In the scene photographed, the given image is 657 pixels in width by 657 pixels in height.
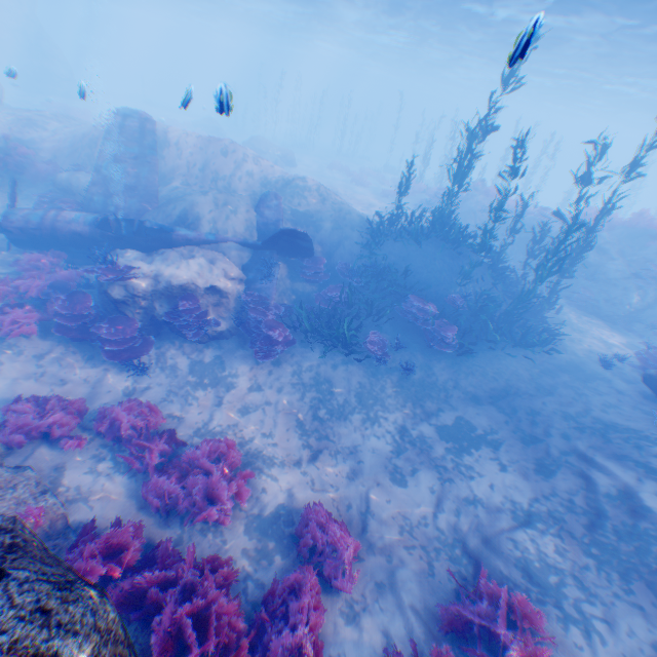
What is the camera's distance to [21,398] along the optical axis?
758cm

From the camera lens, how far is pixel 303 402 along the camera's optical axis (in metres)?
9.95

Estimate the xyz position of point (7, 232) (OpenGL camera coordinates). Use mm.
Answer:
(-11040, 3303, -11305)

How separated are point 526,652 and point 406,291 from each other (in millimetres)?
10011

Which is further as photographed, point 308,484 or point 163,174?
point 163,174

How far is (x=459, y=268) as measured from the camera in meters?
13.0

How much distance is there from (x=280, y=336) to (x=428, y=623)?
7.43m

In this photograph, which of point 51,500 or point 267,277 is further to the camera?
point 267,277

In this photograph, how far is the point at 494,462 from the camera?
26.4 feet

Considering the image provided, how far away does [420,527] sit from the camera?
689 centimetres

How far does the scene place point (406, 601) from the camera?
18.5 ft

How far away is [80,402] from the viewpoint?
793 cm

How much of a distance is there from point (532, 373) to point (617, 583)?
6054 millimetres

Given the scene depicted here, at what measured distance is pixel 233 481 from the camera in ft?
22.0

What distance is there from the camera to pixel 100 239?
11.6 meters

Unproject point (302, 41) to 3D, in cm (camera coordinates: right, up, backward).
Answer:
(-397, 4354, -4984)

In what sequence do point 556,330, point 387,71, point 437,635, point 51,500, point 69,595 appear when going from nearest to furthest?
point 69,595, point 437,635, point 51,500, point 556,330, point 387,71

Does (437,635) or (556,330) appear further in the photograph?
(556,330)

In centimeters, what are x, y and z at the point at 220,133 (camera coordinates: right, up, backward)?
(-1306, 2347, -3962)

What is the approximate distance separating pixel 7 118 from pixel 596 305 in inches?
1248

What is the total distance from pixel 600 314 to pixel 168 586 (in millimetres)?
19508

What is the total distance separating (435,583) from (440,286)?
9.58 m

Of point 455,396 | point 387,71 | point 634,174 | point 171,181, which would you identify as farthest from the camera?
point 387,71
